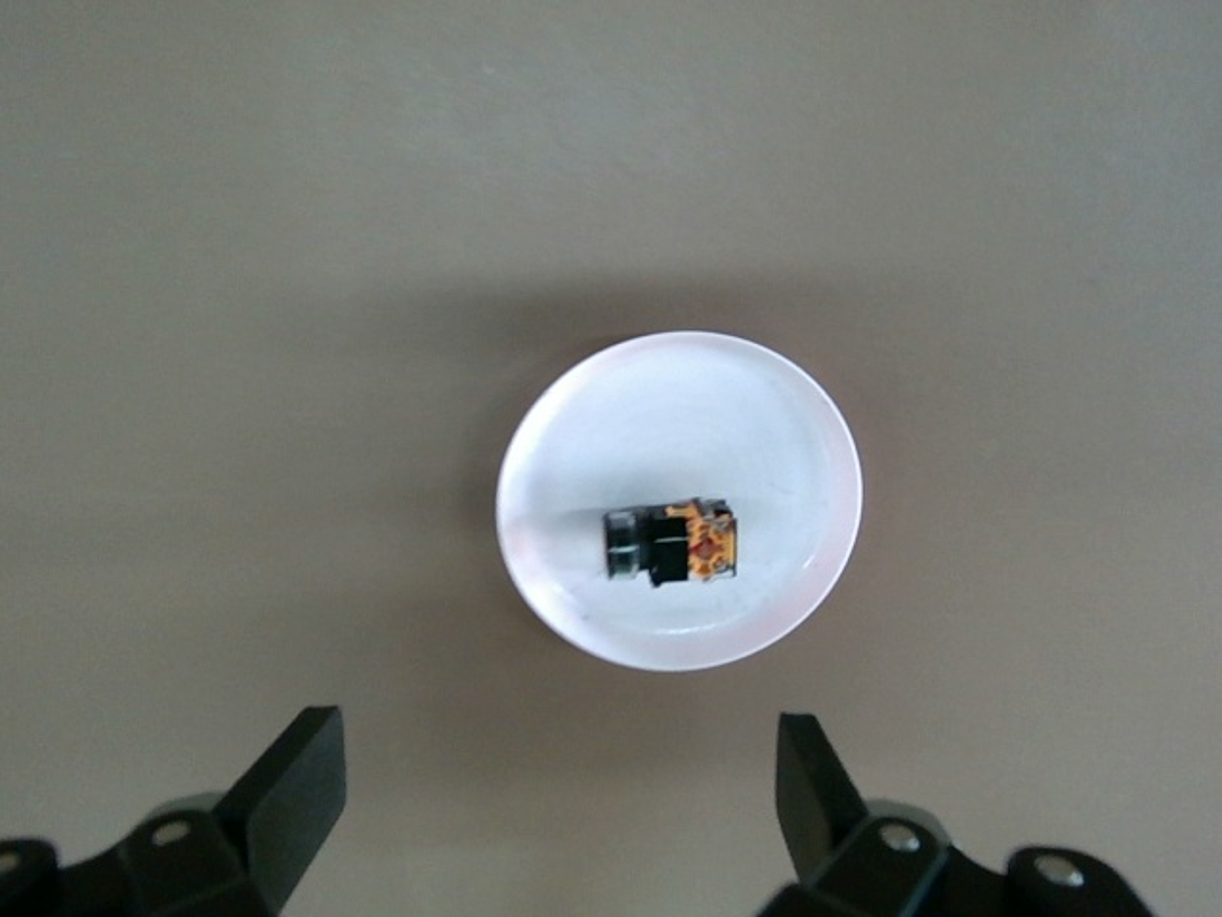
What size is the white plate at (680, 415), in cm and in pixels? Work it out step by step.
Physical size: about 18.5 cm
Edge pixels: (497, 501), (860, 501)
Size in pixels = 860 - 497 = 363 px
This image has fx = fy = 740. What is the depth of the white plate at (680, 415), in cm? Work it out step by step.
Distance from the camera = focal length * physical size / size in pixels = 740 * 18.5 / 363 = 37.7 cm
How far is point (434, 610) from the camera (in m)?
0.407
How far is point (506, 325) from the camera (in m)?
0.359
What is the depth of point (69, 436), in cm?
36.6
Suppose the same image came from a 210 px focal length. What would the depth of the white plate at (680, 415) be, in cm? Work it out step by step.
Distance from the camera = focal length * physical size / size in pixels = 210 * 18.5 / 363 = 10.7 cm
